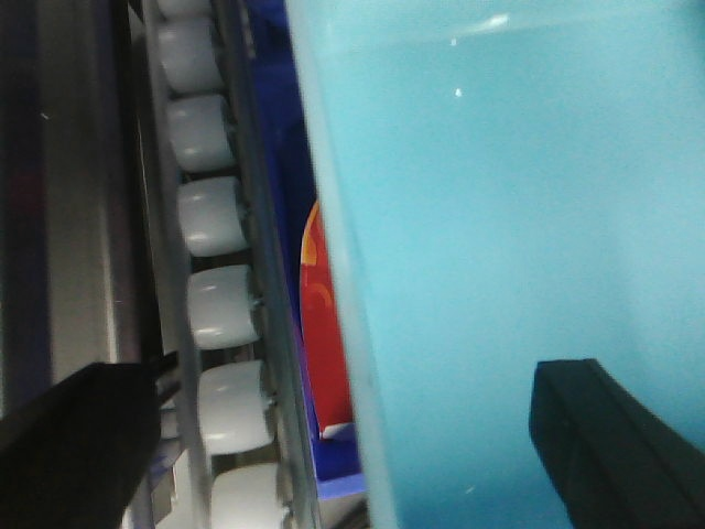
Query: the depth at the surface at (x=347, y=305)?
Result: approx. 5.4 in
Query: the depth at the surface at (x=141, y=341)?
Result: approx. 10.0 in
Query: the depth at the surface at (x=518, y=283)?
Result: approx. 8.7 in
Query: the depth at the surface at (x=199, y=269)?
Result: approx. 8.8 in
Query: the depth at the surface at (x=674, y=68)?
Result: approx. 9.2 in
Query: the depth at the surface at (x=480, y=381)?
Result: approx. 8.6 in
